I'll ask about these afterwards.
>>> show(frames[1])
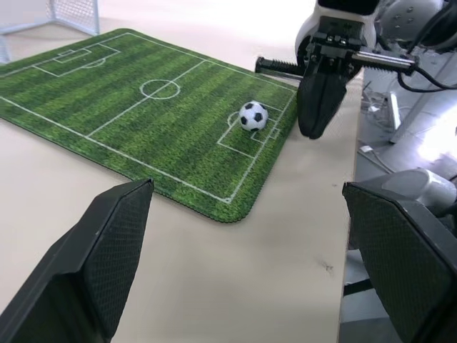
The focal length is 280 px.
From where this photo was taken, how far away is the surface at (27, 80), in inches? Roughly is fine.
9 inches
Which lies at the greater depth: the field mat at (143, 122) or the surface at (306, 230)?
the field mat at (143, 122)
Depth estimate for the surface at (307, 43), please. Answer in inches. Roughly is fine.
9 inches
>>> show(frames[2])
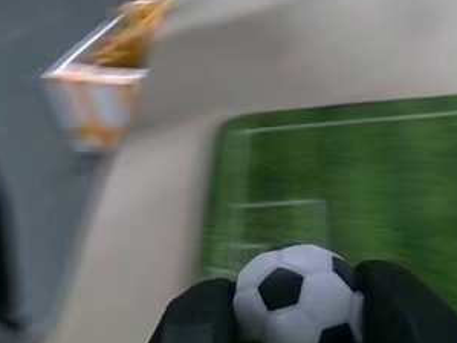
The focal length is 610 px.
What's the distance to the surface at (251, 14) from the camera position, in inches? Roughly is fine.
14 inches
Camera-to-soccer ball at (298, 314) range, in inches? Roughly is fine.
3 inches
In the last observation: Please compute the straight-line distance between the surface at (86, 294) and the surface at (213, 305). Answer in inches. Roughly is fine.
6 inches
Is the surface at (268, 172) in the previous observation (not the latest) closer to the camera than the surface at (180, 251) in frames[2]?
yes
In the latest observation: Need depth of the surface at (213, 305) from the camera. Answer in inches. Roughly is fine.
3 inches
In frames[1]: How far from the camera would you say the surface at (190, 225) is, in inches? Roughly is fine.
6 inches
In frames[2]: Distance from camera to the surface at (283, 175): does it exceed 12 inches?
no
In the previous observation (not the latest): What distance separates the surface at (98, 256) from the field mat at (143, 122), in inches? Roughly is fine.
6 inches
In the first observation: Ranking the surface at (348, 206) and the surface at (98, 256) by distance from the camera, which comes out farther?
the surface at (348, 206)
